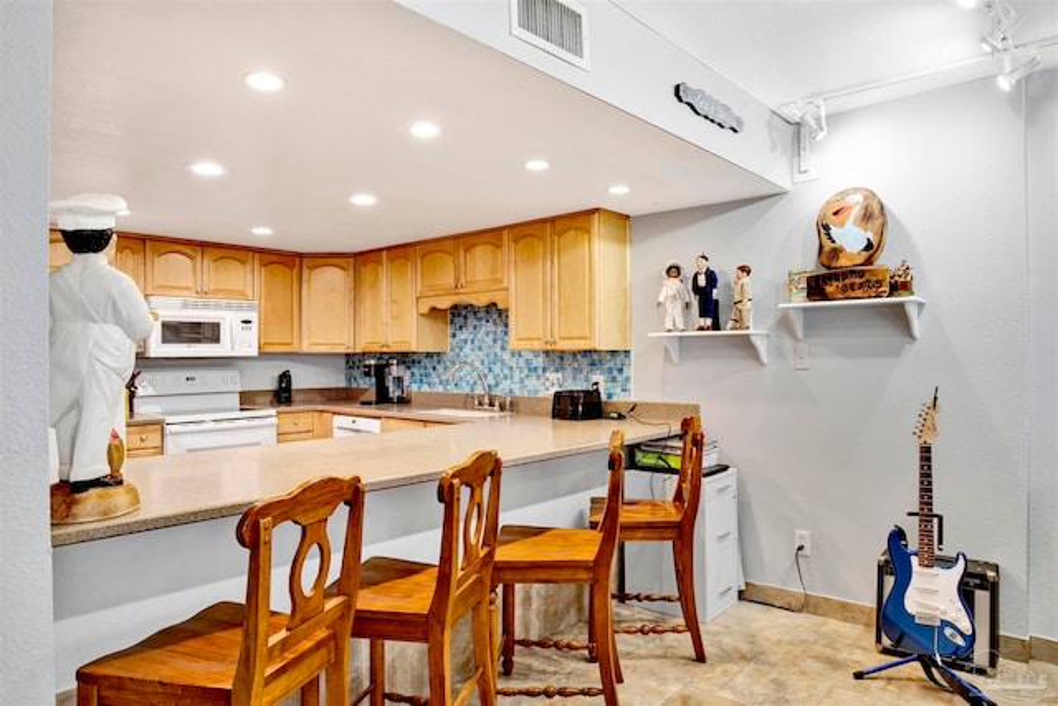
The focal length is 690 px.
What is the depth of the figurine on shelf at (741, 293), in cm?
342.6
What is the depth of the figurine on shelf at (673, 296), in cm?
365.0
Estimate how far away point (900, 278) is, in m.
2.934
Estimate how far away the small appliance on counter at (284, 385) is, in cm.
548.4
